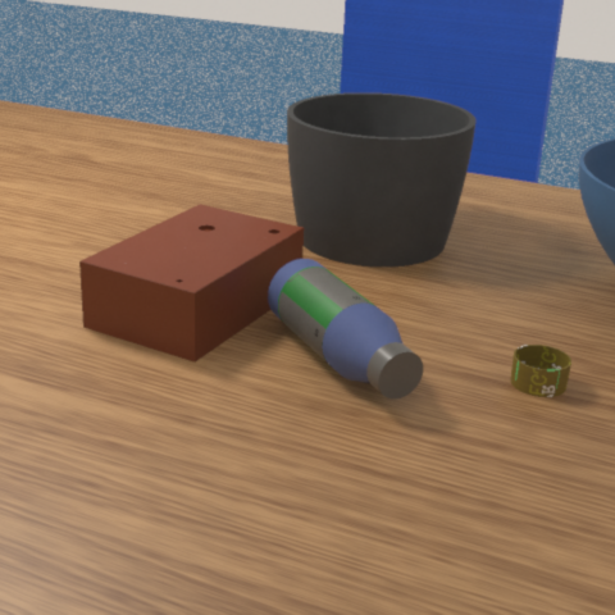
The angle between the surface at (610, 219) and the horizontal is 72°.
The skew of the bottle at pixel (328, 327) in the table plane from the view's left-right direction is 63°.
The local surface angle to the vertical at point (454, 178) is 7°.
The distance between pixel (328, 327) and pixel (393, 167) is 18.2 cm.
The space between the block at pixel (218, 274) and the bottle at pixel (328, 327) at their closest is 1.2 cm.
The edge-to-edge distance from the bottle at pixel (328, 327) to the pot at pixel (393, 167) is 9.0 cm.
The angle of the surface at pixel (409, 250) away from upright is 12°.
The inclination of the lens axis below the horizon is 25°.
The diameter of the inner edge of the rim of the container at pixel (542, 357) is 3.2 cm.
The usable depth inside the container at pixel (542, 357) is 1.4 cm.
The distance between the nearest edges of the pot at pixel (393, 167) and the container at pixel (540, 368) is 17.1 cm.
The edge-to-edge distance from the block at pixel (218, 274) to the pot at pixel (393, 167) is 5.2 cm.
